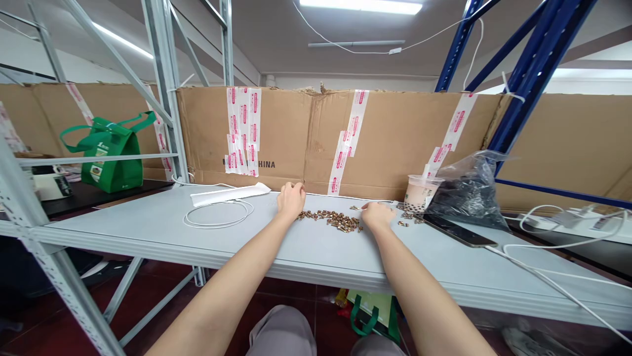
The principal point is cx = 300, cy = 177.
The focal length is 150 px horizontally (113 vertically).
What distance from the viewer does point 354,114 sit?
516 mm

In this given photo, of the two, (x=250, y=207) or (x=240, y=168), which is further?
(x=240, y=168)

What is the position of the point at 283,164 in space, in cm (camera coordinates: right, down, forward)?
(-6.8, -6.9, 61.4)

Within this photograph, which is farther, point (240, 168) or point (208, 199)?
point (240, 168)

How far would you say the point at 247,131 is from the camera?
0.581 meters

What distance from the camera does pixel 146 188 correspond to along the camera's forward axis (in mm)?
615

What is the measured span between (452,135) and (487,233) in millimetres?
396

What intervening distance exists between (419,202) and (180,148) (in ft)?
3.015

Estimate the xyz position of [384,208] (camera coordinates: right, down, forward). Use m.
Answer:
(0.213, 0.105, 0.395)

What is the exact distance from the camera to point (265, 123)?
564 millimetres

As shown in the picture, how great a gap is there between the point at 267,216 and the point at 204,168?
44.6 cm

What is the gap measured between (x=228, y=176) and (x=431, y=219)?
0.791 metres

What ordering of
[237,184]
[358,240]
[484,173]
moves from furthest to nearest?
[237,184] > [484,173] > [358,240]

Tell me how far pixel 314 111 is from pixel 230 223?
523 millimetres

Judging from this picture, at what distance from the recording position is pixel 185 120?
0.595 meters

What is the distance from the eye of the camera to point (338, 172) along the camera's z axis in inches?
23.42

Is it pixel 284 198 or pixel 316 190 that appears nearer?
pixel 284 198

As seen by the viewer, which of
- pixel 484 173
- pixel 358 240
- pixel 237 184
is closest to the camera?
pixel 358 240

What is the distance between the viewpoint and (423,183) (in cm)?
50.6

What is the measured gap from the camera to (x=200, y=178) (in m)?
0.690

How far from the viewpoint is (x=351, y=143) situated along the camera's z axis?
1.813 ft

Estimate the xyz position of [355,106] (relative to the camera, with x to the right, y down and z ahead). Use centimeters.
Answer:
(18.1, -31.0, 50.9)

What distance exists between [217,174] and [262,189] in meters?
0.233
